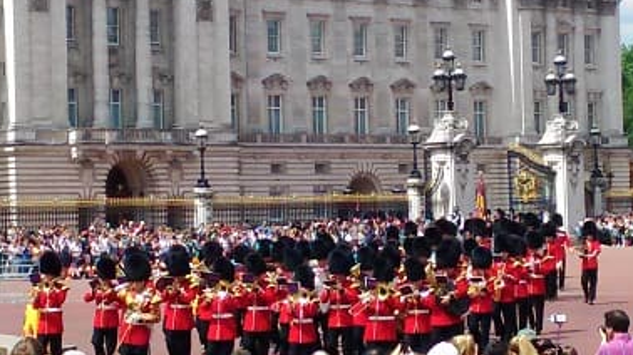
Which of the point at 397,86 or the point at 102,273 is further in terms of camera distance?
the point at 397,86

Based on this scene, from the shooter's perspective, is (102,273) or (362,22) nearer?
(102,273)

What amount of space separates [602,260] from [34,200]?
20941 millimetres

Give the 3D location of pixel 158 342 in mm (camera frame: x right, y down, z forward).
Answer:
(-2229, 2323, 27090)

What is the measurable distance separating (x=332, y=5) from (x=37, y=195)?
1698cm

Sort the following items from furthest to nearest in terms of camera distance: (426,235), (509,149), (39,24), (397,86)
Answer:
1. (397,86)
2. (39,24)
3. (509,149)
4. (426,235)

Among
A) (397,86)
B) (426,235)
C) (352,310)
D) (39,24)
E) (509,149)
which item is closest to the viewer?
(352,310)

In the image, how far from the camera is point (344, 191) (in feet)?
252

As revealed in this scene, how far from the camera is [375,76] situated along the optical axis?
79.1 m

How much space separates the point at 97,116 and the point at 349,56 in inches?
525

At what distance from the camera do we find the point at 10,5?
6636cm

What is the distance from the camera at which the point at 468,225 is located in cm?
2925

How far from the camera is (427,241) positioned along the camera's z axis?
24.8m

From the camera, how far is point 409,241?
23.1 meters

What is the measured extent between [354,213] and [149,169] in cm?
1033

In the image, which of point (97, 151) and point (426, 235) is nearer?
point (426, 235)

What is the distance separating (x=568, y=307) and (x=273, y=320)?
455 inches

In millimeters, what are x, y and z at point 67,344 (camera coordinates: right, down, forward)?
(-3463, 2320, 26778)

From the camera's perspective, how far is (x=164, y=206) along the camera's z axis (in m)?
61.7

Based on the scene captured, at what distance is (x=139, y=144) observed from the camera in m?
69.1

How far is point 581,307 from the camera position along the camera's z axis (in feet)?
104

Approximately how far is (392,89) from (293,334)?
5918 cm

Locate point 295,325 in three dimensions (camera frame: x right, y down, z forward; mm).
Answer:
(-227, 1609, 20873)
